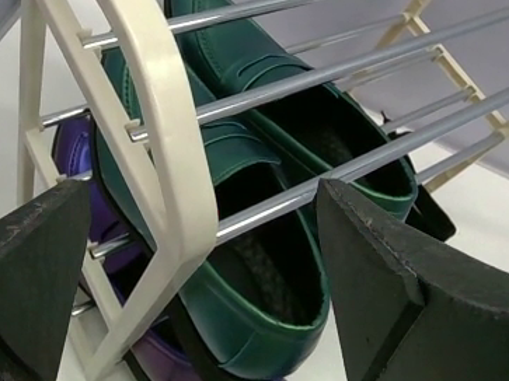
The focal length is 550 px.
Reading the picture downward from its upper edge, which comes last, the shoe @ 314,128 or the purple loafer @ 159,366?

The purple loafer.

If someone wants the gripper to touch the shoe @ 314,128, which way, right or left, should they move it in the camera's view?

Right.

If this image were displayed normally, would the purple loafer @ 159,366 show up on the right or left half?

Left.

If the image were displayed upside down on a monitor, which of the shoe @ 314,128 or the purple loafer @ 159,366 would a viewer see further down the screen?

The shoe.

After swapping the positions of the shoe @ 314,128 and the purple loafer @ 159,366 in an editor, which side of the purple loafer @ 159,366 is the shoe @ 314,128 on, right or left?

Left.

